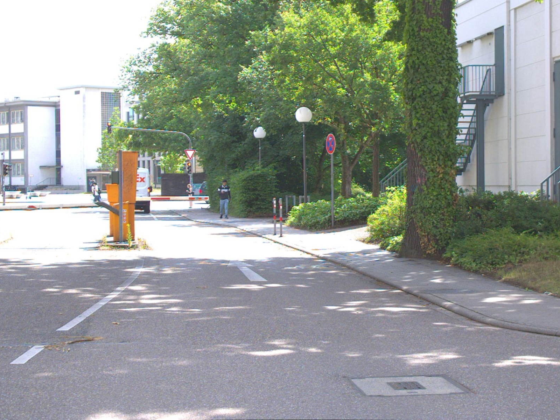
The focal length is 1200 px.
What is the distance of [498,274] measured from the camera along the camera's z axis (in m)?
17.7

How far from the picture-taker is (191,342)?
1100 cm

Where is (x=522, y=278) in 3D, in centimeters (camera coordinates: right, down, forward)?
(340, 95, 1676)

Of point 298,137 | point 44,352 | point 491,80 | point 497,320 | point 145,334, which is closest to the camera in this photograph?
point 44,352

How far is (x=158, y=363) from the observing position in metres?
9.66

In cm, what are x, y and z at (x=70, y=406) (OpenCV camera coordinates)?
(-138, 129, 793)

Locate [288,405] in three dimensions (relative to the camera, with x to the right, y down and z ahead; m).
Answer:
(0.06, 1.29, 8.00)

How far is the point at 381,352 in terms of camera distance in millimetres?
10294

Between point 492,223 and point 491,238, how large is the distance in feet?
4.06

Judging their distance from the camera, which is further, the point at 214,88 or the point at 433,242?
the point at 214,88

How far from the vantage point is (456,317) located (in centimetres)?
1309

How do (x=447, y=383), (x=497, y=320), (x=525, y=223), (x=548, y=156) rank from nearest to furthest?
(x=447, y=383) < (x=497, y=320) < (x=525, y=223) < (x=548, y=156)

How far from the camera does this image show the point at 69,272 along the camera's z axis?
737 inches

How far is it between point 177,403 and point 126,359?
2047mm

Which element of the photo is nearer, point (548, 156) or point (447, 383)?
point (447, 383)

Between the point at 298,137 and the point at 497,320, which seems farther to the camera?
the point at 298,137

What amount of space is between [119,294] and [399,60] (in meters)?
23.1

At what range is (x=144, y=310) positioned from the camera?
13.5 meters

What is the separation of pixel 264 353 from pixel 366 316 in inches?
116

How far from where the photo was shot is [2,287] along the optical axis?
16.5 metres

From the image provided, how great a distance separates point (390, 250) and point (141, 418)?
15.9 metres

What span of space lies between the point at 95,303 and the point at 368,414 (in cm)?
707

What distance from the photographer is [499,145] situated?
41311mm
